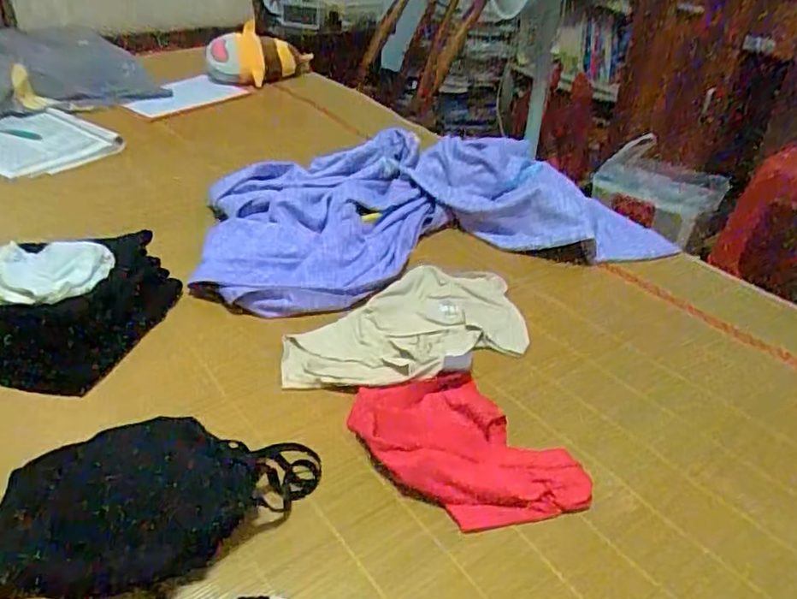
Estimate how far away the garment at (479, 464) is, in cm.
61.7
